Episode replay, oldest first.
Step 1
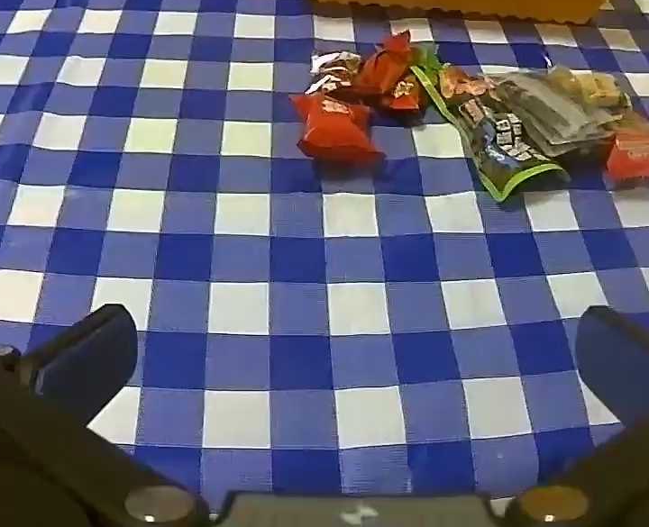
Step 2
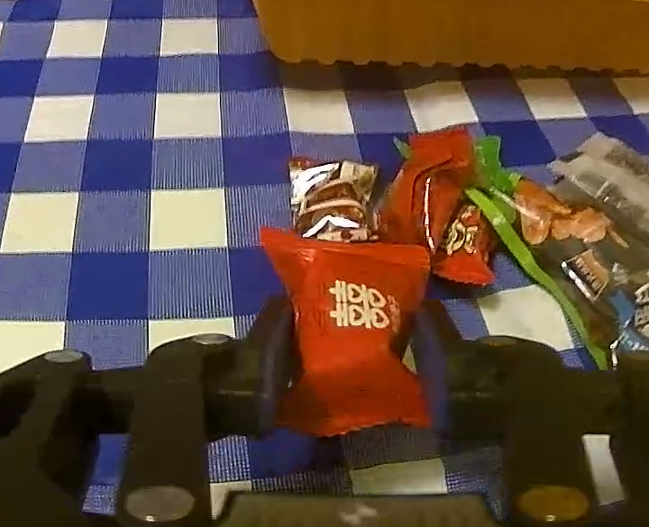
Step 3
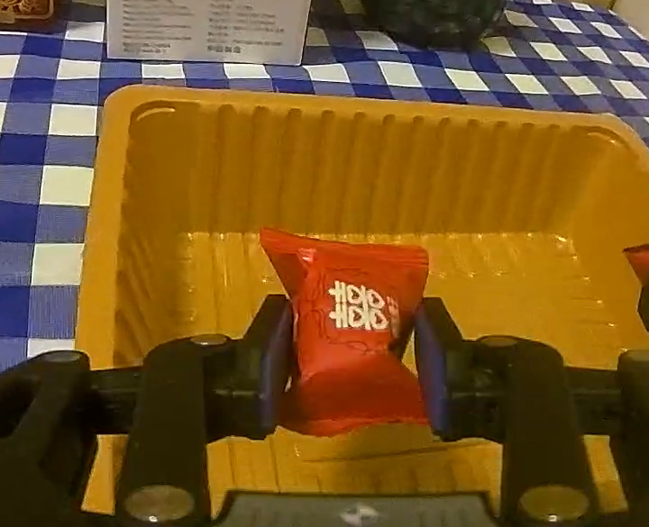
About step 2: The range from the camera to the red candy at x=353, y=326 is 148 mm.
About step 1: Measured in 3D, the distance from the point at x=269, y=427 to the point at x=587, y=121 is 232 mm.
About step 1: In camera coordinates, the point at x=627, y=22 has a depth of 468 mm.
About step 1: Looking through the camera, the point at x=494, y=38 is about 441 mm away.
